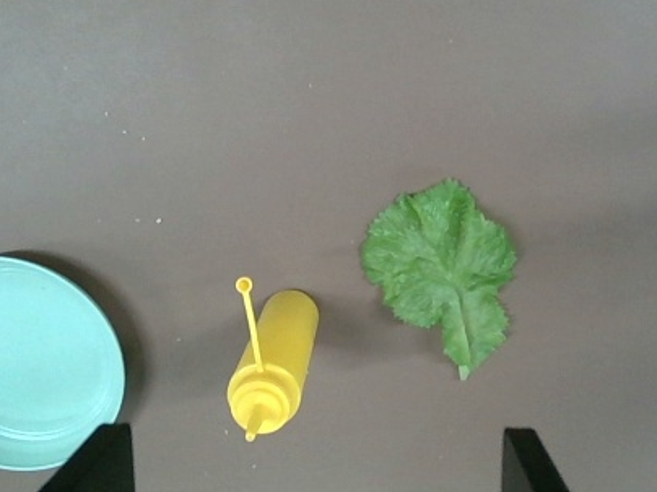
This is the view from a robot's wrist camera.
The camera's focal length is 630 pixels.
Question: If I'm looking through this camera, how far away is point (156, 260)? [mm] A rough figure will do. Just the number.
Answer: 542

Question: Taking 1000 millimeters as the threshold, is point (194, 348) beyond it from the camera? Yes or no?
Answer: no

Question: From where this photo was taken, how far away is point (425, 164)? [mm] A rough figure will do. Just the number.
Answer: 502

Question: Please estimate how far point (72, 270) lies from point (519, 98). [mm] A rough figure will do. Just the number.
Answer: 399

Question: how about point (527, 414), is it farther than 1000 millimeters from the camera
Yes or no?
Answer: no

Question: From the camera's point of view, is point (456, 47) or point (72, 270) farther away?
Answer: point (72, 270)

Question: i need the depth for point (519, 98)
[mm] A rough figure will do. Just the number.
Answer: 481

